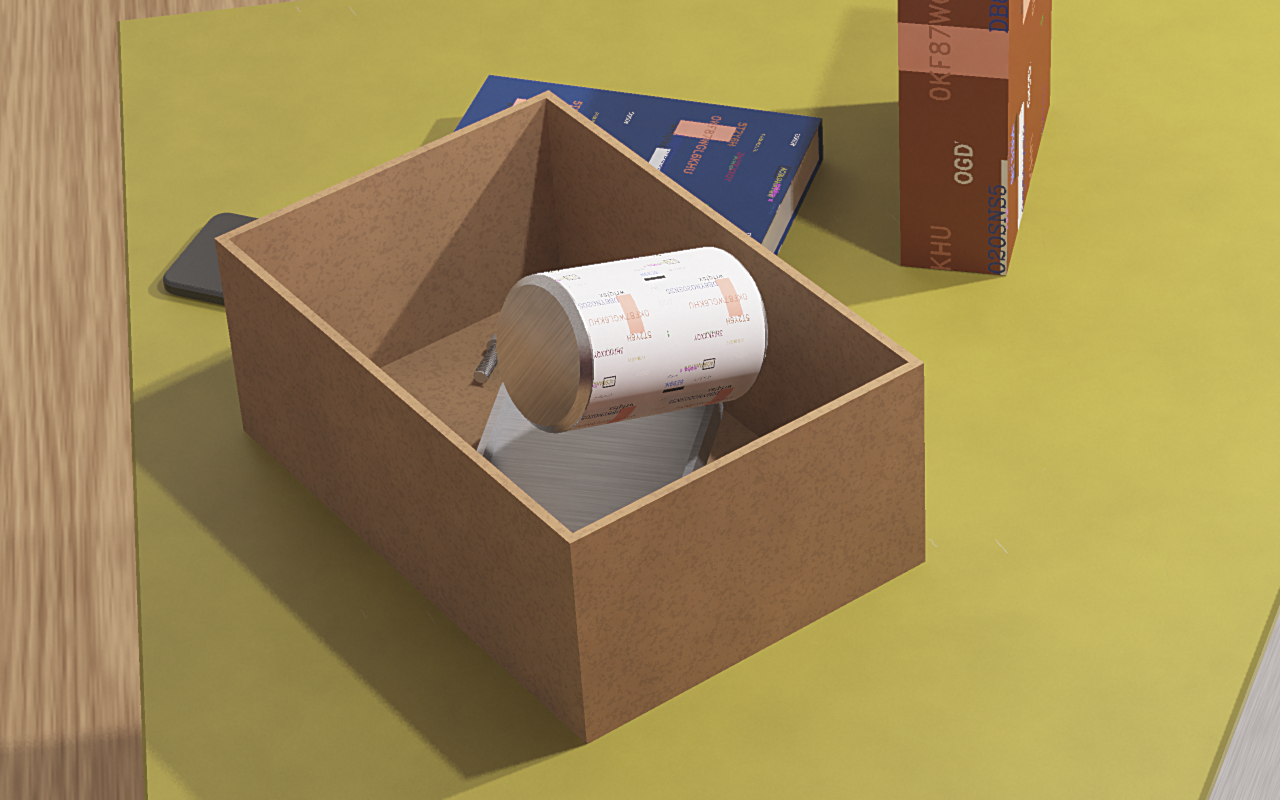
How far away does the can @ (x=631, y=339) sit from the point where this was shot? Tell me briefly.

From the lens, the can @ (x=631, y=339) is about 1.7 m away.

What's the as-the-crow-flies distance from pixel (x=791, y=230) to the can @ (x=631, y=339)? Tell me briefly.

A straight line from pixel (x=791, y=230) to the can @ (x=631, y=339) would be 0.3 m long.

What depth would a depth sensor at the camera report for the bolt @ (x=487, y=362)? Tell me briefly.

The camera sees the bolt @ (x=487, y=362) at a depth of 1.9 m.

